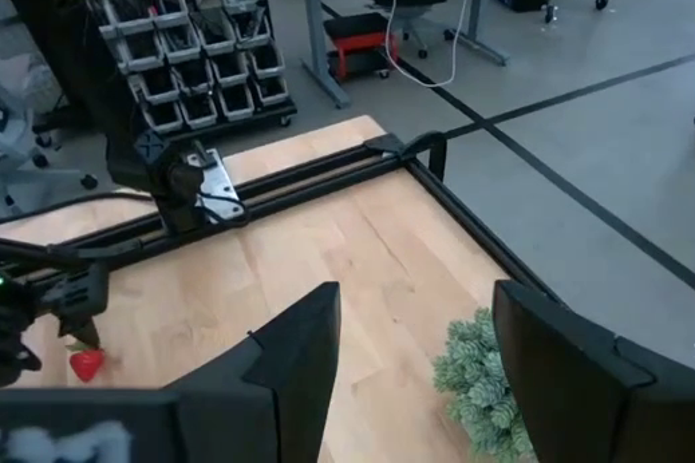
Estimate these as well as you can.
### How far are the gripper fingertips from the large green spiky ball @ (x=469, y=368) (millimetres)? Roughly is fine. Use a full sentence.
The large green spiky ball @ (x=469, y=368) lies roughly 292 millimetres from the fingertips.

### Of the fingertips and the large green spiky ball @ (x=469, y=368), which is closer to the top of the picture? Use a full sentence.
The fingertips are closer to the top edge than the large green spiky ball @ (x=469, y=368).

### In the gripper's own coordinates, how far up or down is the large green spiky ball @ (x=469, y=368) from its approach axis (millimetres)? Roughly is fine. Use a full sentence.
The gripper's vertical error to the large green spiky ball @ (x=469, y=368), expressed in its own frame, is 191 millimetres down.

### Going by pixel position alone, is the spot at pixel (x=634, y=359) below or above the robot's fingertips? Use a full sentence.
The spot at pixel (x=634, y=359) appears below the robot's fingertips in the camera image.

